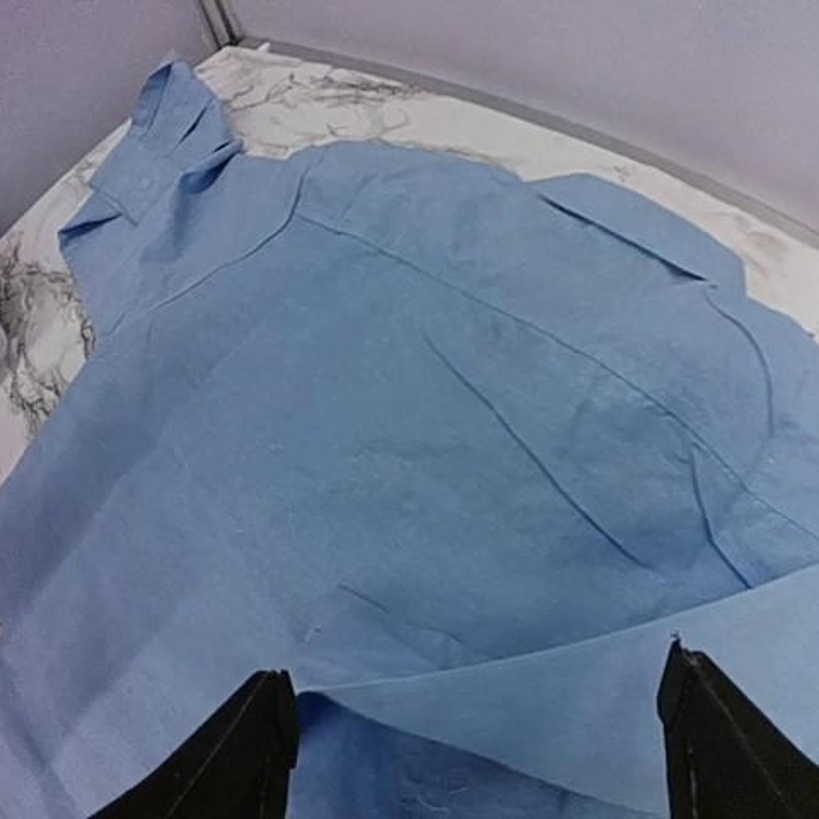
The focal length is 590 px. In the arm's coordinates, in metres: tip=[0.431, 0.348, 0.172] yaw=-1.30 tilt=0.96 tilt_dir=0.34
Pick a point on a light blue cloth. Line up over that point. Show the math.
Light blue cloth: at (430, 434)
Spot straight below the gripper: (500, 703)
Gap right in the image ≈ -0.028 m
Gap up in the image ≈ 0.122 m
Image right, in the arm's axes = (cos(yaw), sin(yaw)) = (cos(-1.30), sin(-1.30)) = (0.267, -0.964)
Image up, in the arm's axes = (-sin(yaw), cos(yaw)) = (0.964, 0.267)
Move = gap right * image right + gap up * image up = -0.028 * (0.267, -0.964) + 0.122 * (0.964, 0.267) = (0.110, 0.060) m
Goal = tip + move = (0.431, 0.348) + (0.110, 0.060) = (0.541, 0.408) m
Distance to move = sqrt(0.110^2 + 0.060^2) = 0.125 m
Lined up already (within 0.02 m)? 0.125 >= 0.02, so no
